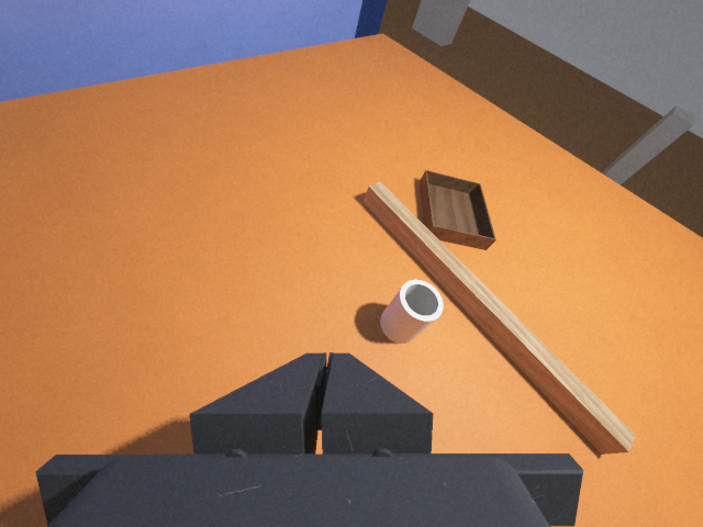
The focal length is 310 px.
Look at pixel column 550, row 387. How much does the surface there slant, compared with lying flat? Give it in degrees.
90
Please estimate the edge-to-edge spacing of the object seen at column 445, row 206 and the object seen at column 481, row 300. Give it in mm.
12
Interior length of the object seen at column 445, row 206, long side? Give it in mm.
85
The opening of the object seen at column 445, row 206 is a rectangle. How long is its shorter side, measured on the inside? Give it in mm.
67
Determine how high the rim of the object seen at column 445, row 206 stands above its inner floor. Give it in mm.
16
